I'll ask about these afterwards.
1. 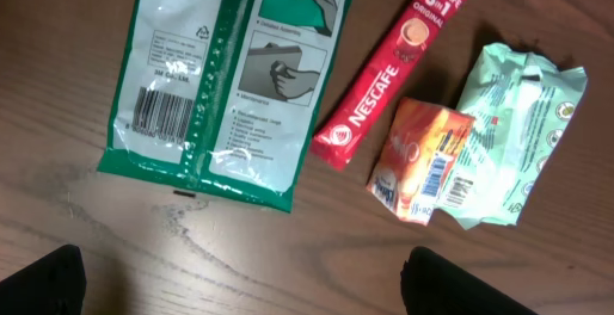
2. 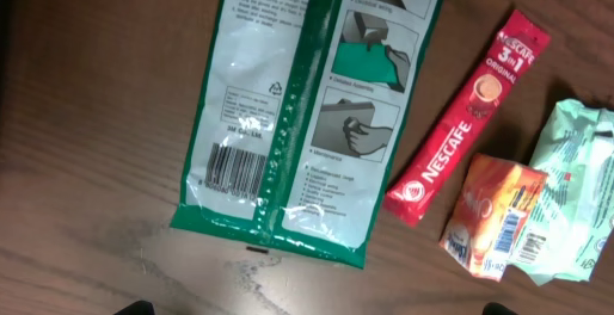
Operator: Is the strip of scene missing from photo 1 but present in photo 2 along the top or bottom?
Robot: top
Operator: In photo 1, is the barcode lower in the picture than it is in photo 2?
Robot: no
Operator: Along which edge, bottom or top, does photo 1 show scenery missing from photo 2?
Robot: bottom
